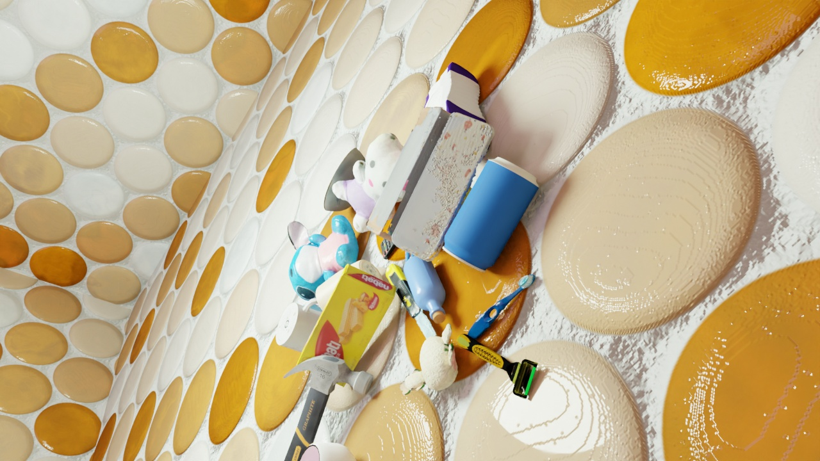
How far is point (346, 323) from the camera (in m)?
0.96
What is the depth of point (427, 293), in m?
0.86
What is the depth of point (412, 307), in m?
0.93
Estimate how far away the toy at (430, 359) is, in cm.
80.0
